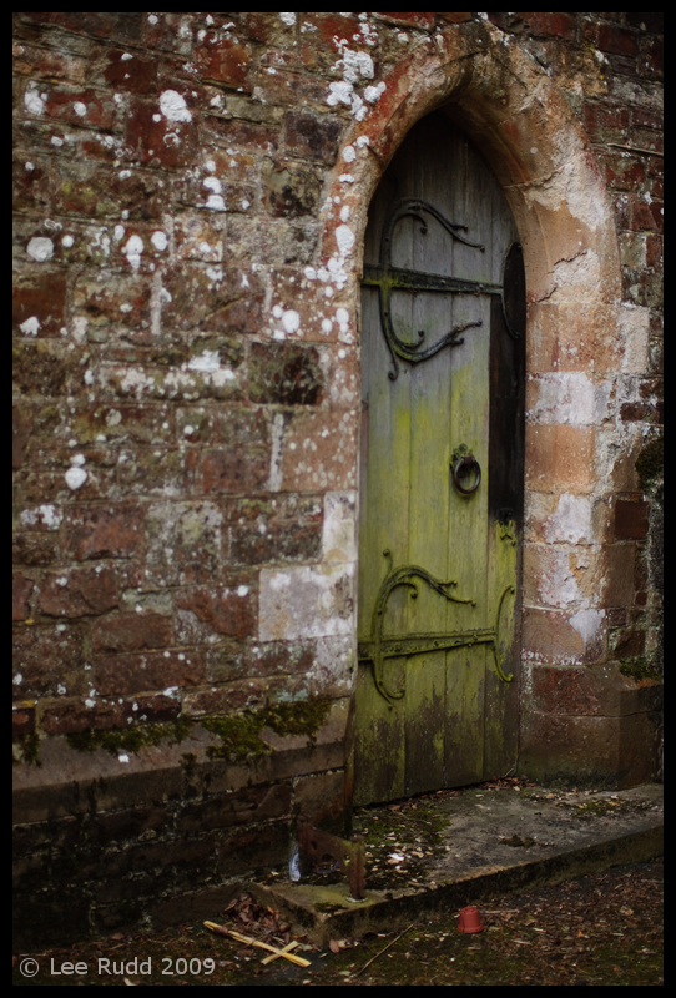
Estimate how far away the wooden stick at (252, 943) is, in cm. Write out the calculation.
Edges: (204, 926), (309, 965)
True size ≈ 35.2 cm
Apparent size = √((309 − 204)² + (965 − 926)²) = 112 px
Focal length ≈ 1000 px
Depth = focal length × true size ÷ apparent size = 1000 × 35.2 ÷ 112 = 314.3 cm
